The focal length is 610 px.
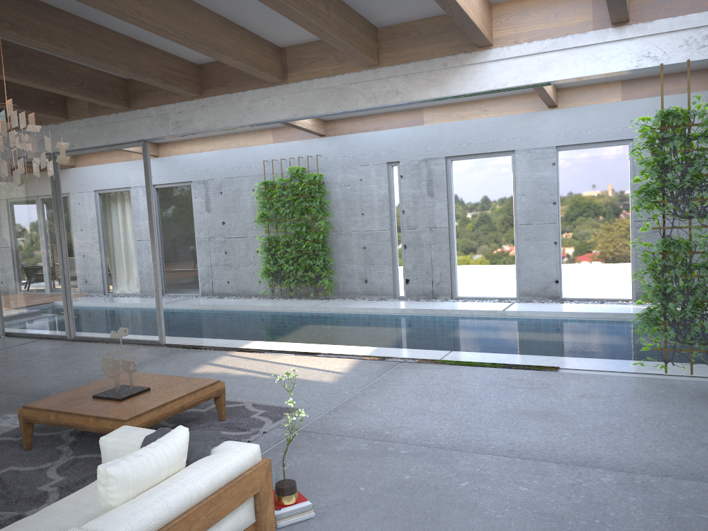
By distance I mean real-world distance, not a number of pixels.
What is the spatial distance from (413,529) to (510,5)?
4689 millimetres

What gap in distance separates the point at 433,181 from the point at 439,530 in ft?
26.6

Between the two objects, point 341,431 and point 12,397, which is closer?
point 341,431

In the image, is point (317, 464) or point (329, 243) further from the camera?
point (329, 243)

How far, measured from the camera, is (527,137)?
32.4 feet

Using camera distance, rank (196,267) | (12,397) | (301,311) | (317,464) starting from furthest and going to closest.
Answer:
(196,267)
(301,311)
(12,397)
(317,464)

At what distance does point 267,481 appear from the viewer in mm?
3096

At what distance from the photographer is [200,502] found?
8.84ft

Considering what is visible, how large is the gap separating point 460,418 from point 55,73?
5812mm

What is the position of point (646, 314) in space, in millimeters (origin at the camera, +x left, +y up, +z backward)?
(-2569, -429, -5392)

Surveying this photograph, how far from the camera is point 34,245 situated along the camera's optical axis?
9278 millimetres

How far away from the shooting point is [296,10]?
193 inches

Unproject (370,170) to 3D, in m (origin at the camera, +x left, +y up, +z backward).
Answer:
(-0.31, 1.73, -11.17)

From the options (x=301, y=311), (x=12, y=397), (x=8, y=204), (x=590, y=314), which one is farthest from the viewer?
(x=301, y=311)

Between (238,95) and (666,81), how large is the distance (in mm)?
6270

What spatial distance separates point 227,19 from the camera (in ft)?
19.6

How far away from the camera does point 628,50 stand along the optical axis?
532 centimetres

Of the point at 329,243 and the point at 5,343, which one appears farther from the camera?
the point at 329,243

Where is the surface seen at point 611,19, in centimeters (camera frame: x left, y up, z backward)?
(-219, 209, -522)

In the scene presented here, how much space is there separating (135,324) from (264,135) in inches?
205

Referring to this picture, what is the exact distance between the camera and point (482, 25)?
5470 millimetres

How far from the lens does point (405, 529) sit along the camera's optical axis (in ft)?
10.4

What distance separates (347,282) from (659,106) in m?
5.94
